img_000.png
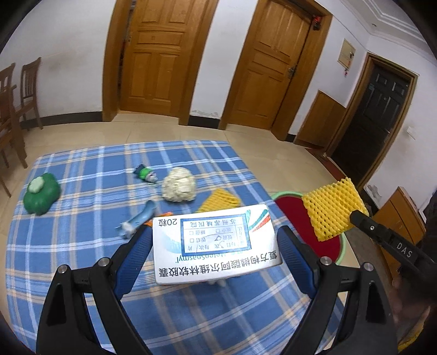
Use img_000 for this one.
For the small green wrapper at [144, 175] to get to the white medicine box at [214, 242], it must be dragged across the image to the right.
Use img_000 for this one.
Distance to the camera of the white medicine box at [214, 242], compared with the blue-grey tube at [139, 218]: closer.
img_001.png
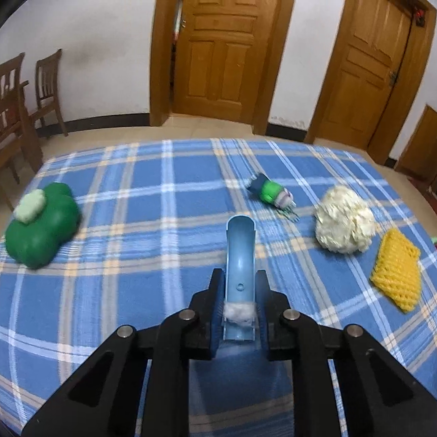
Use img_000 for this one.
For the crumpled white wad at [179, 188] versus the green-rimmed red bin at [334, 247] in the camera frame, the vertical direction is up.
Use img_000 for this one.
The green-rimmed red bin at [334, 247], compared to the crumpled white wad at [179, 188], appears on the right side in the image.
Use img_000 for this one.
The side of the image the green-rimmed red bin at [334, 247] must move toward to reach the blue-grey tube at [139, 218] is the left.
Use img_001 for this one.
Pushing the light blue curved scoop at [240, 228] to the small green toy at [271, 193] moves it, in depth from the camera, farther
